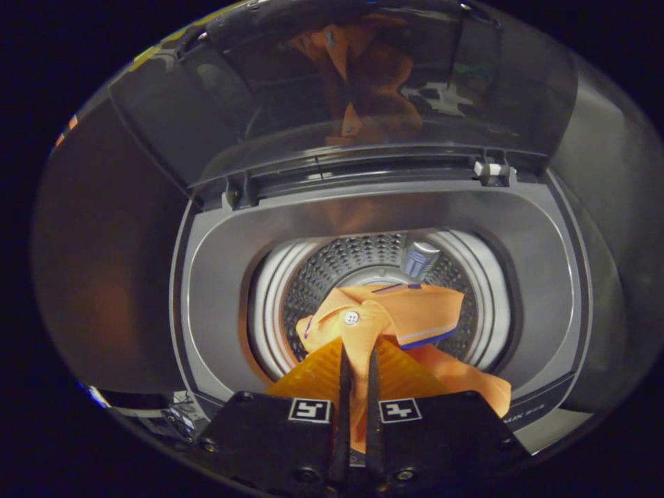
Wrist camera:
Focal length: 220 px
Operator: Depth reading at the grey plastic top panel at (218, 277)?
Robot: 19.6 cm
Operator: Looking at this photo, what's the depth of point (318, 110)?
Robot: 12.1 cm
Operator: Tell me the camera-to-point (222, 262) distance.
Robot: 20.0 cm
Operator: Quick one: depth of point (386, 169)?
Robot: 16.3 cm
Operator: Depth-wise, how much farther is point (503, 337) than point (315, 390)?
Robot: 7.4 cm
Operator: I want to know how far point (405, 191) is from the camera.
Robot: 15.4 cm
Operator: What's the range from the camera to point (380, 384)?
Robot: 8.6 cm
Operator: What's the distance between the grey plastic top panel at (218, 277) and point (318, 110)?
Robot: 18.5 cm
